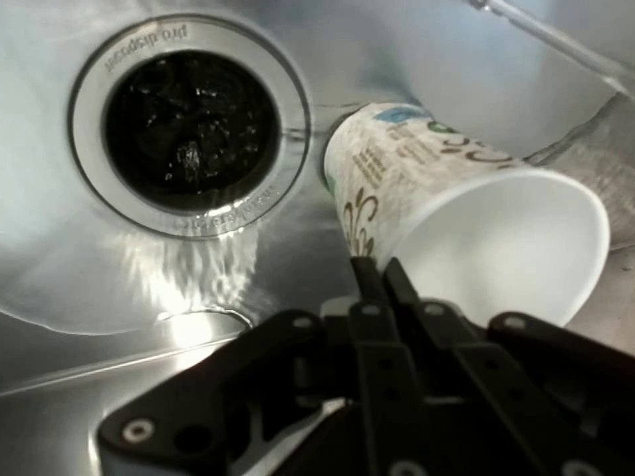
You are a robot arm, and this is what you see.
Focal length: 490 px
grip width for the disposer drain near (191, 131): 12 centimeters
the printed paper cup near (426, 171) range from camera: 16 centimeters
